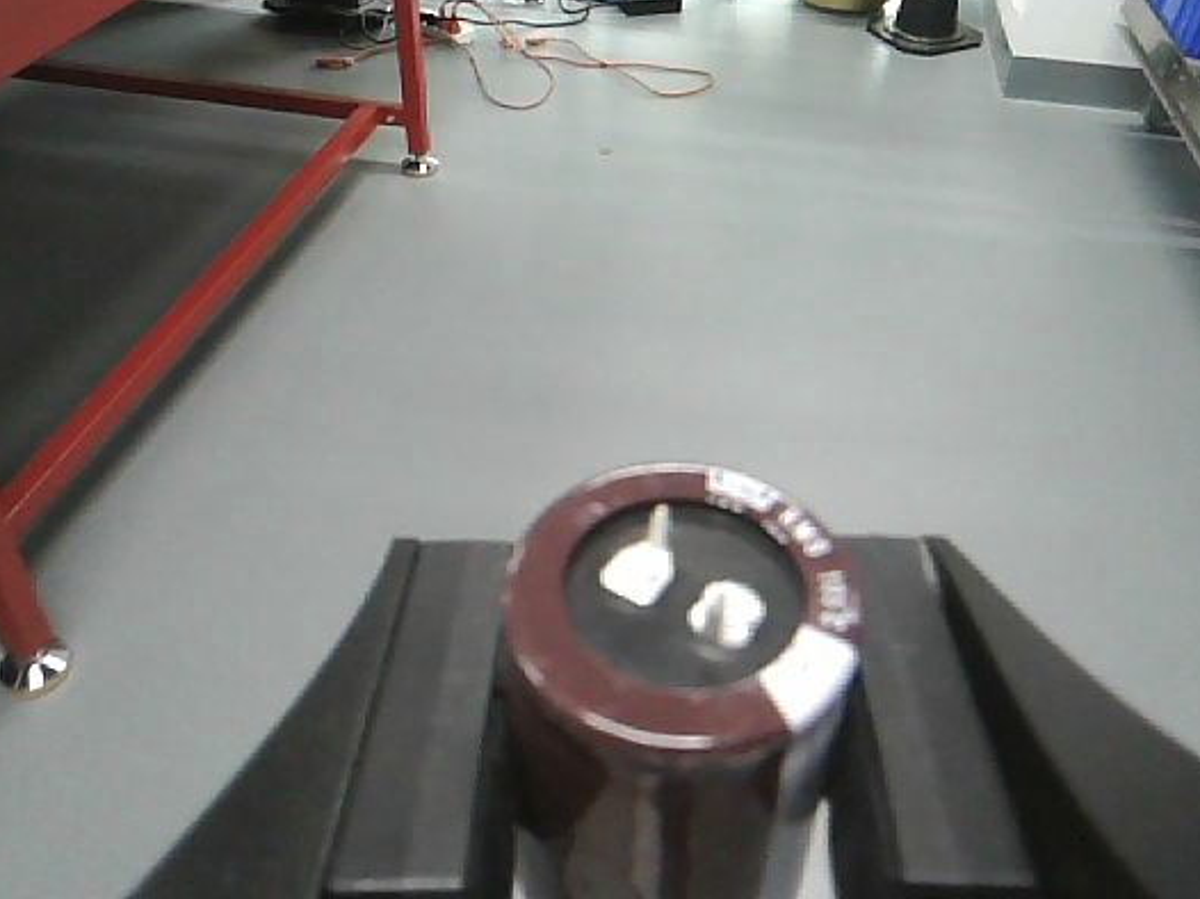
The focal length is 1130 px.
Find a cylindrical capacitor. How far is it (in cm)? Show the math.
Location: (685, 603)
Edges: (507, 682), (849, 682)
Size in pixels = 849 − 507 = 342 px
Physical size ≈ 2.7 cm
Depth = focal length × physical size ÷ size in pixels = 1130 × 2.7 ÷ 342 = 8.9 cm
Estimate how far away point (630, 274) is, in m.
2.072
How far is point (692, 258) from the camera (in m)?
2.123
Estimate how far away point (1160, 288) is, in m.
2.108
